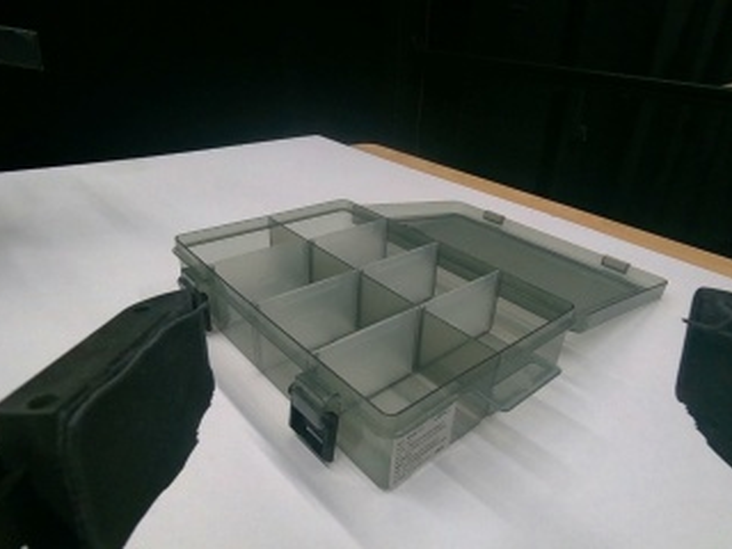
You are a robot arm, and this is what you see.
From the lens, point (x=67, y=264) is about 357 millimetres away.
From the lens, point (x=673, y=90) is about 998 millimetres away.
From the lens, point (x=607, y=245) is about 432 millimetres away.
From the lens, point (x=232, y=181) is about 537 millimetres away.
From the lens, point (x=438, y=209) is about 453 millimetres away.
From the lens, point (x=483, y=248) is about 395 millimetres away.
